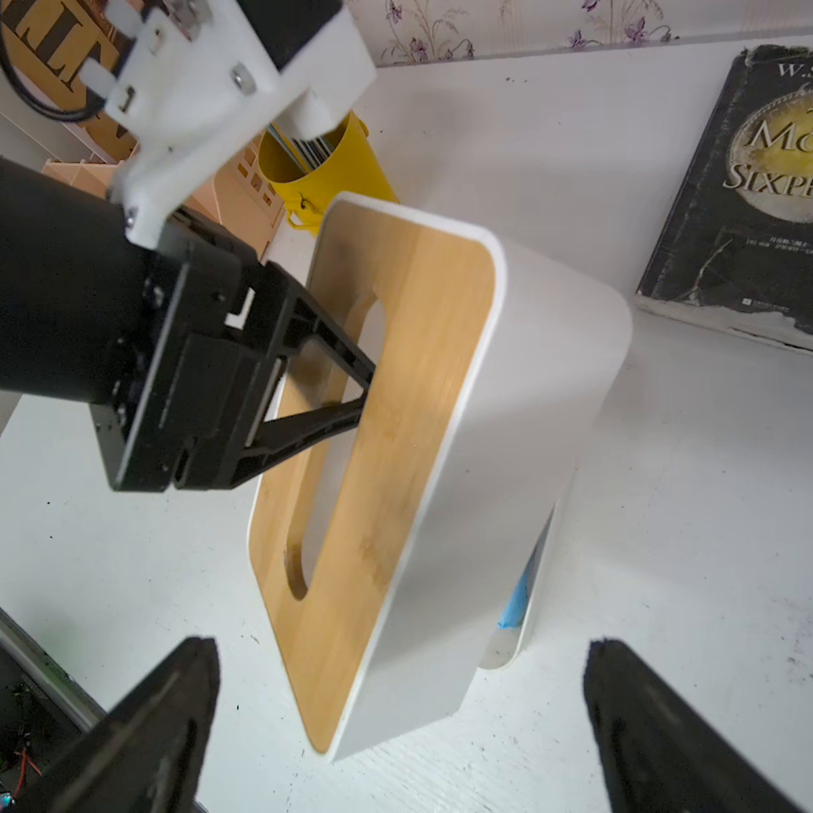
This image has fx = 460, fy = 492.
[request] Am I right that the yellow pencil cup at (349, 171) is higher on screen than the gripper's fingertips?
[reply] Yes.
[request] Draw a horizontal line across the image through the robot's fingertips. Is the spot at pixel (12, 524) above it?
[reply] Yes.
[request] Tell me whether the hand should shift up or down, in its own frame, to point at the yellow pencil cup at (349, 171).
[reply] The gripper should go up.
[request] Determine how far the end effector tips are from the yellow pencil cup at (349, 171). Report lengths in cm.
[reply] I estimate 36.6 cm.
